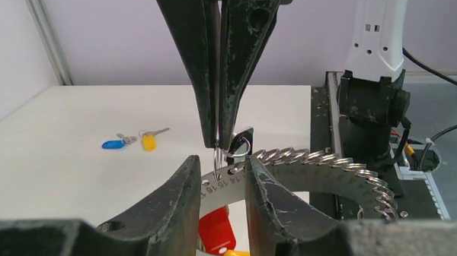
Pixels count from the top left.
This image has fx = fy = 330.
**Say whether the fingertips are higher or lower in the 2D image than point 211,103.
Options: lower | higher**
lower

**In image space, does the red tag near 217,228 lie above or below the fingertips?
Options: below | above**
below

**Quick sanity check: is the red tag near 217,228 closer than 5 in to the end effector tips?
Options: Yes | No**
Yes

